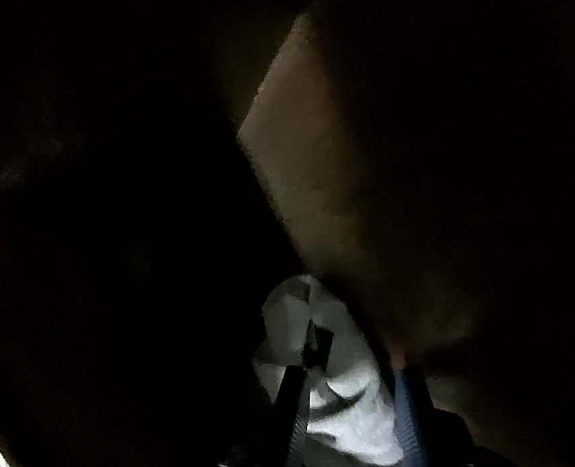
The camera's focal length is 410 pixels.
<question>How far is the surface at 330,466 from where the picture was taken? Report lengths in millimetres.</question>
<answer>It's about 128 millimetres away.</answer>
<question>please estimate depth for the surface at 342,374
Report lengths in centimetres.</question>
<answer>About 12.4 centimetres.</answer>
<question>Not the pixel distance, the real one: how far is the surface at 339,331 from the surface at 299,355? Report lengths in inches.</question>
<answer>About 0.6 inches apart.</answer>
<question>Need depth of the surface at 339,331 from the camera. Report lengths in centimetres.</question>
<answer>Somewhere near 12.8 centimetres.</answer>
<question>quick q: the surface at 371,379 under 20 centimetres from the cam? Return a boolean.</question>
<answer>True</answer>
